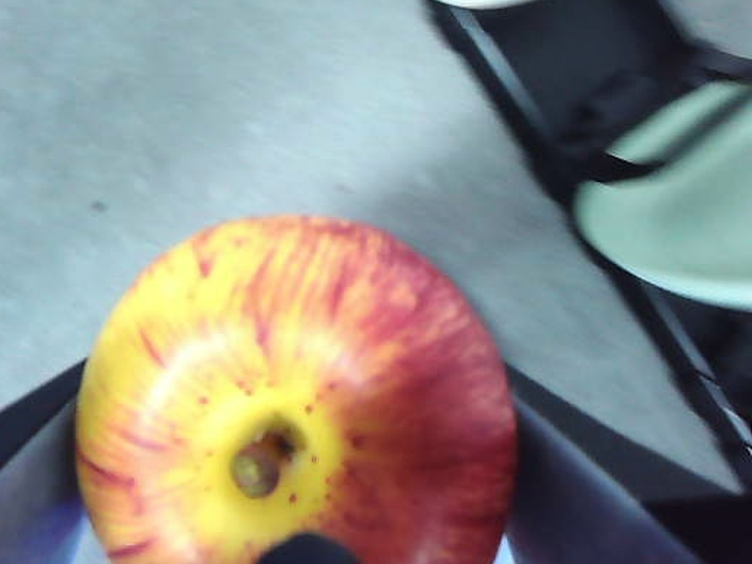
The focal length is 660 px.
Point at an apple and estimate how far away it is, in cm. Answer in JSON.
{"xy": [298, 402], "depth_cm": 8.4}
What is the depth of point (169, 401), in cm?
8.4
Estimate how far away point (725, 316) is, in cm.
34.9
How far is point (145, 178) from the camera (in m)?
0.322
